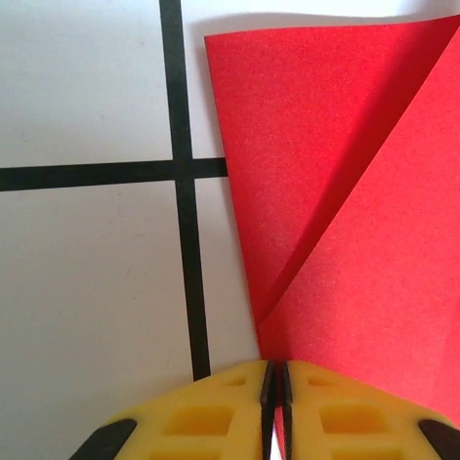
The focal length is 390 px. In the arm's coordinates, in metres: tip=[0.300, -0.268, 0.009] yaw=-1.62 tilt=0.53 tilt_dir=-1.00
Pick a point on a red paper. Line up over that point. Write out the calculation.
Red paper: at (376, 148)
Spot straight below the gripper: (277, 377)
Offset right in the picture ≈ 0.024 m
Offset up in the picture ≈ 0.054 m
Picture right, in the arm's axes = (cos(yaw), sin(yaw)) = (cos(-1.62), sin(-1.62)) = (-0.049, -0.999)
Picture up, in the arm's axes = (-sin(yaw), cos(yaw)) = (0.999, -0.049)
Move = offset right × picture right + offset up × picture up = 0.024 × (-0.049, -0.999) + 0.054 × (0.999, -0.049) = (0.053, -0.027) m
New position = tip + move = (0.300, -0.268) + (0.053, -0.027) = (0.353, -0.295) m
Length of the move = √(0.053² + (-0.027)²) = 0.059 m
Lined up before moving (within 0.02 m)? 0.059 ≥ 0.02, so no
